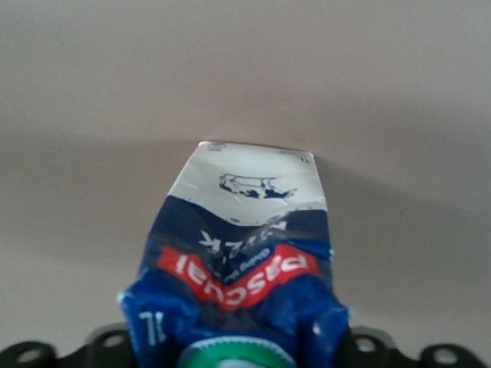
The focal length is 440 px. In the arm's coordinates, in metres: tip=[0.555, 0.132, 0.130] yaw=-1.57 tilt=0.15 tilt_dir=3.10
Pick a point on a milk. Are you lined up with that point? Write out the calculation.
Milk: at (239, 259)
Where the gripper would land: (259, 183)
Gap right in the picture ≈ -0.002 m
Gap up in the picture ≈ 0.027 m (as if seen from straight overhead; perspective puts the point's pixel below the landing spot)
Picture right, in the arm's axes = (cos(yaw), sin(yaw)) = (cos(-1.57), sin(-1.57)) = (0.001, -1.000)
Picture up, in the arm's axes = (-sin(yaw), cos(yaw)) = (1.000, 0.001)
Move = gap right × picture right + gap up × picture up = -0.002 × (0.001, -1.000) + 0.027 × (1.000, 0.001) = (0.027, 0.002) m
New position = tip + move = (0.555, 0.132) + (0.027, 0.002) = (0.582, 0.134) m
Length of the move = √(0.027² + 0.002²) = 0.027 m
Lined up (within 0.02 m)? 0.027 ≥ 0.02, so no
